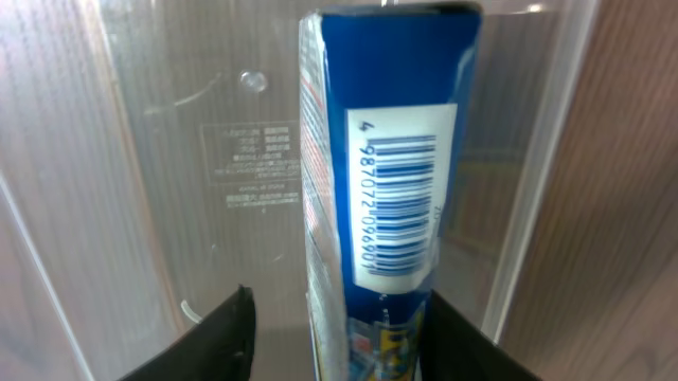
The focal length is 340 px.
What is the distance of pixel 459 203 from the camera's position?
196 millimetres

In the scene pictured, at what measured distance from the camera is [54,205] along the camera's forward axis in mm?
159

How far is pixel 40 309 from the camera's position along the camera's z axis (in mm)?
182

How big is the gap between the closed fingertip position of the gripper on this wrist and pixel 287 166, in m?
0.091

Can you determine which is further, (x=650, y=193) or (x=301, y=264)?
(x=650, y=193)

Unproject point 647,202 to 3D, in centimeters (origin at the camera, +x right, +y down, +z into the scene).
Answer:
(20.1, 0.9, 22.0)

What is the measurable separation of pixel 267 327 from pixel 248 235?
0.228 ft

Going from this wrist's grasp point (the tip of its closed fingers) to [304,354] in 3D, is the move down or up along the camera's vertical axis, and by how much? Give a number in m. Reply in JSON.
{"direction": "down", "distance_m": 0.075}

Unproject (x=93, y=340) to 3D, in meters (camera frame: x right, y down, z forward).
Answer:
(-0.140, 0.087, 0.196)

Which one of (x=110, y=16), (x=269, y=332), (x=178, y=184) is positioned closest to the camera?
(x=110, y=16)

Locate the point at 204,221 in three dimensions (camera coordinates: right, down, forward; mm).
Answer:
(-67, 17, 175)

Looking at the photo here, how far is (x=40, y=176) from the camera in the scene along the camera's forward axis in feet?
0.501

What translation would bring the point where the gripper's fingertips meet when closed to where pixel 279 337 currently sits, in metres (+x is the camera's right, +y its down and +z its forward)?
(-0.036, 0.060, 0.123)

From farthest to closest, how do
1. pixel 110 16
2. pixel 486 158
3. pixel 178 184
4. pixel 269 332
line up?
pixel 269 332 > pixel 486 158 > pixel 178 184 > pixel 110 16

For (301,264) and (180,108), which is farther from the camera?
(301,264)

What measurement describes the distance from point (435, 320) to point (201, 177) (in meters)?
0.128

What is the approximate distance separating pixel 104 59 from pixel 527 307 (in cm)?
29.0

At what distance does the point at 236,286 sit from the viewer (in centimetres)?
19.6

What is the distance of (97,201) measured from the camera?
6.37 inches

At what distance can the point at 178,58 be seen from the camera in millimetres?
142

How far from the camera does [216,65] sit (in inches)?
5.70

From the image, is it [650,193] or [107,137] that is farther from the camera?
[650,193]

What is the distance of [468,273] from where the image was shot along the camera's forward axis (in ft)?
0.727

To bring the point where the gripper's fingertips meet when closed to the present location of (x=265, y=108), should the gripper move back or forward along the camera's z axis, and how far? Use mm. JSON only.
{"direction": "forward", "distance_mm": 61}

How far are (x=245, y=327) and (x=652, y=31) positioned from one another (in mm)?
228

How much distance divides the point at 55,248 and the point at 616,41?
29.6 cm

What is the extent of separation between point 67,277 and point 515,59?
0.251 m
